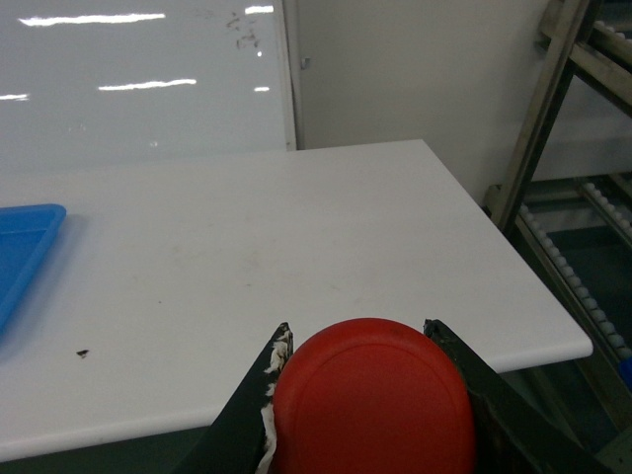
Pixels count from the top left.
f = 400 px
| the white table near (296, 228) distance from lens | 56.3 centimetres. |
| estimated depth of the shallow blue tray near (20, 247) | 53.0 centimetres. |
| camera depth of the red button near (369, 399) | 6.9 centimetres. |
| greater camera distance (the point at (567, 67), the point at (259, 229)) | The point at (567, 67). |
